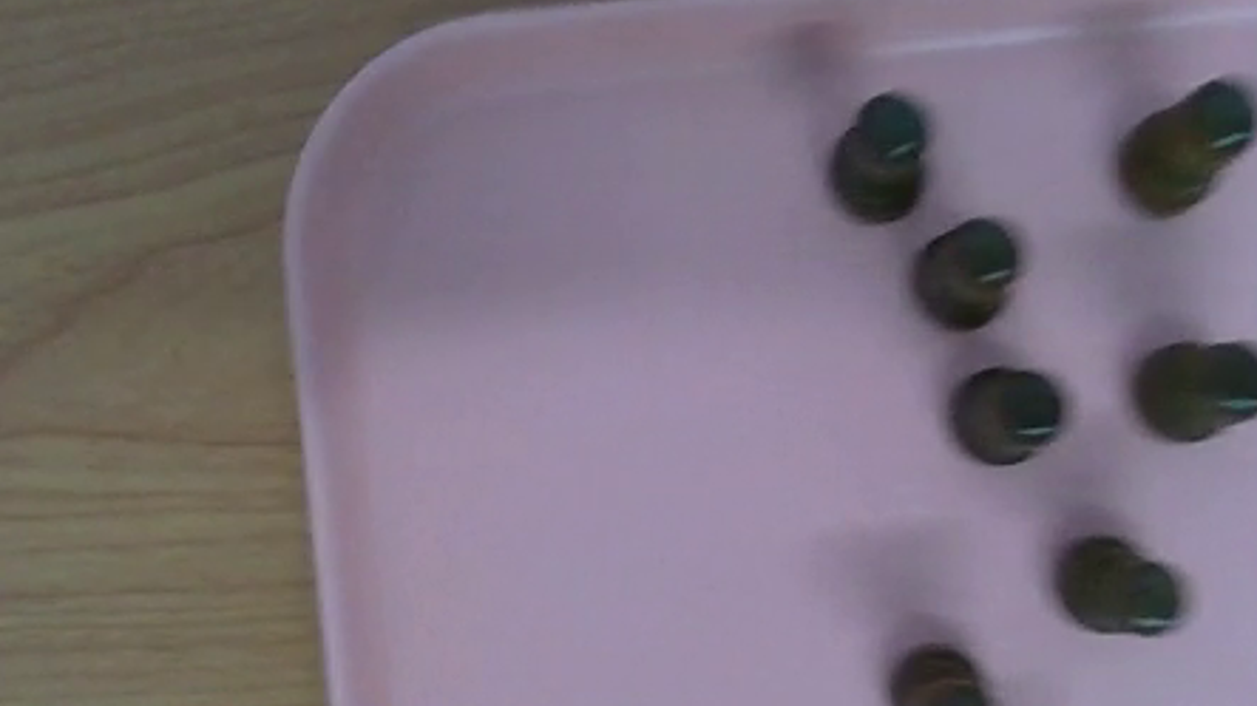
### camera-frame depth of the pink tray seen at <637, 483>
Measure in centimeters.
around 17.8 centimeters

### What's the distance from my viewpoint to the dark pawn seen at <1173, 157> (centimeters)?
around 15.9 centimeters

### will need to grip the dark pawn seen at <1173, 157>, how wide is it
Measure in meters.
around 0.013 meters

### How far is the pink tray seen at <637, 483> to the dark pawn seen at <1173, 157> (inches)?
around 3.7 inches

